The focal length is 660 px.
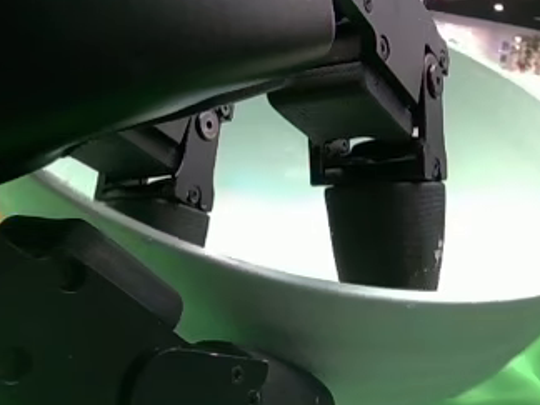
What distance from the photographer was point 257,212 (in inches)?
12.64

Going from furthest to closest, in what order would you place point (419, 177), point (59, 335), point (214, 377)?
point (419, 177) → point (214, 377) → point (59, 335)

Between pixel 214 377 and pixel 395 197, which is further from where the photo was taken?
pixel 395 197

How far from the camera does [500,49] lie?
533.5cm

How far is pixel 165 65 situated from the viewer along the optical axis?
0.082 meters

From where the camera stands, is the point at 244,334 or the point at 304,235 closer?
the point at 244,334

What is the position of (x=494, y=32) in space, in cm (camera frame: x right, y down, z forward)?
(185.2, -140.7, 532.3)

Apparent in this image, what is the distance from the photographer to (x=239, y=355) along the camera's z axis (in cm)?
12.6

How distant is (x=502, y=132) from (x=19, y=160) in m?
0.267

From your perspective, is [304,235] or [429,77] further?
[304,235]

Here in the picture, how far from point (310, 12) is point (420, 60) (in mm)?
64

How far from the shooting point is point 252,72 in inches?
3.67

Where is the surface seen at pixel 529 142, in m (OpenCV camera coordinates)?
(0.120, -0.028, 0.295)

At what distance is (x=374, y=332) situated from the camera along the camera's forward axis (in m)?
0.148

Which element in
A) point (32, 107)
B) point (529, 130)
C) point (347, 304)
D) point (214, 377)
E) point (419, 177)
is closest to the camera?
point (32, 107)

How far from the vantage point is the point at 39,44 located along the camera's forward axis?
0.073 metres

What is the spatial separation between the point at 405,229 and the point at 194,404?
0.266 ft

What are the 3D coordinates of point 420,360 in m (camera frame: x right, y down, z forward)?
(0.037, 0.039, 0.159)

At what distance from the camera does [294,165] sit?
330mm

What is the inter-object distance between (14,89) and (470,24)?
5741 mm

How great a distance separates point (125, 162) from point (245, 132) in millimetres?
161

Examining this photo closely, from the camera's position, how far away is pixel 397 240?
17.2 cm
